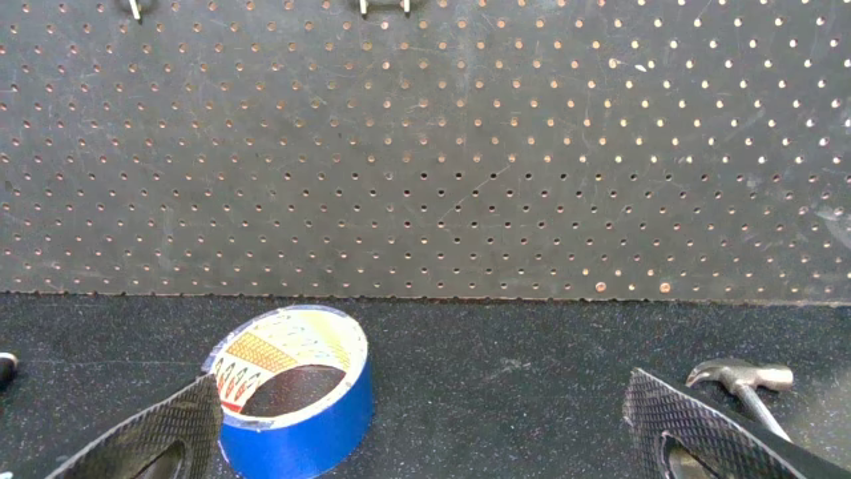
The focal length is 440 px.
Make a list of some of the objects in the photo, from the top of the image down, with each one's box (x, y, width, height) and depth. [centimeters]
black pegboard: [0, 0, 851, 302], 30.7 cm
blue tape roll: [203, 306, 171, 173], 21.9 cm
silver claw hammer: [686, 358, 108, 84], 27.0 cm

